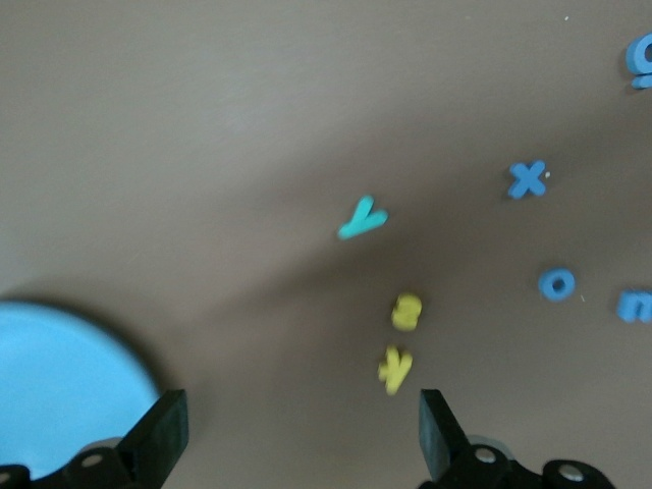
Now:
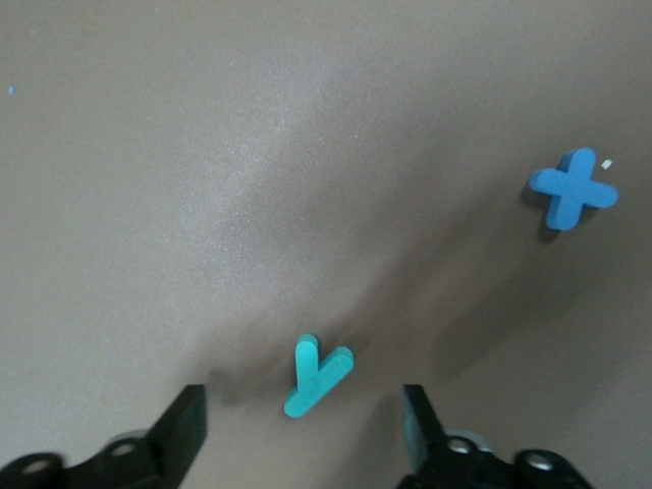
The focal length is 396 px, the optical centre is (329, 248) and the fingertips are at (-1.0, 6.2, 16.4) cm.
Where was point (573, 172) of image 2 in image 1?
[531, 171]
